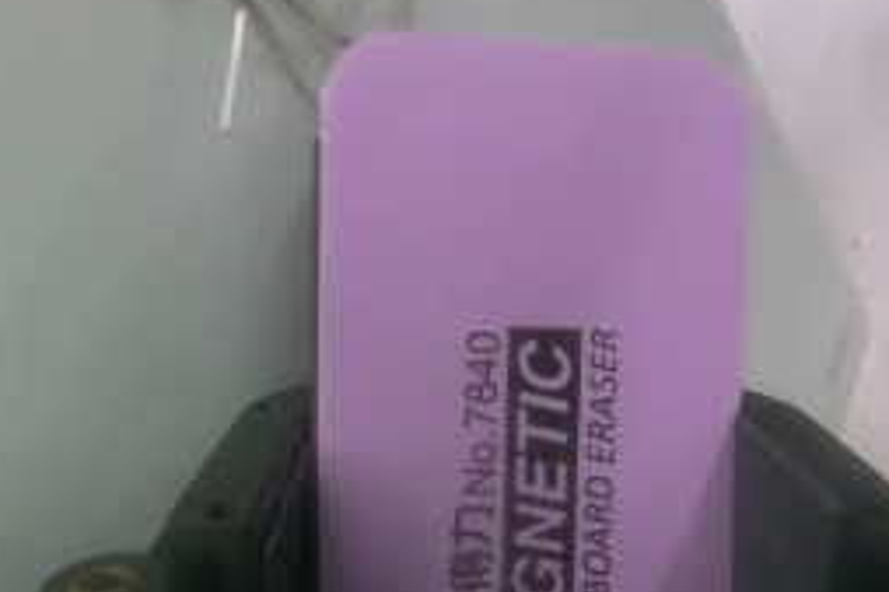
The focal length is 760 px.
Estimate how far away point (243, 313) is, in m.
0.12
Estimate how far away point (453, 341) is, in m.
0.08
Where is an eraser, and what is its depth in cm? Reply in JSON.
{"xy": [537, 173], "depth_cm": 8.4}
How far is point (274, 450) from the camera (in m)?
0.08
